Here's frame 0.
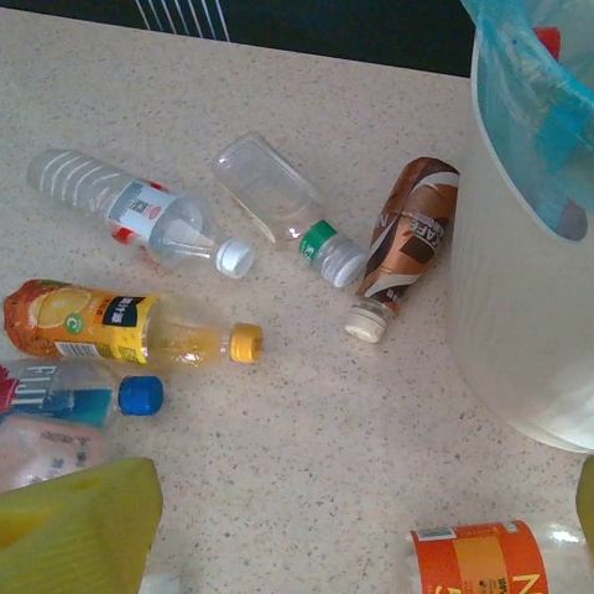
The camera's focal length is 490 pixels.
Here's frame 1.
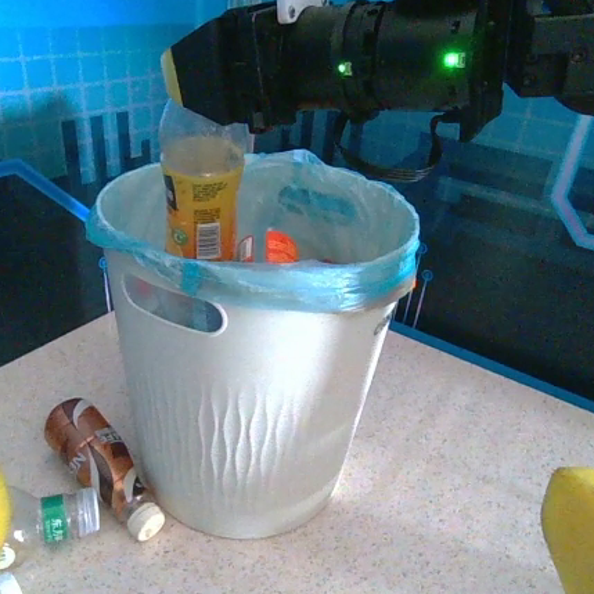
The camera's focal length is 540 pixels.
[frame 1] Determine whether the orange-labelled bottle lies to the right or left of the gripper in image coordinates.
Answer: Left.
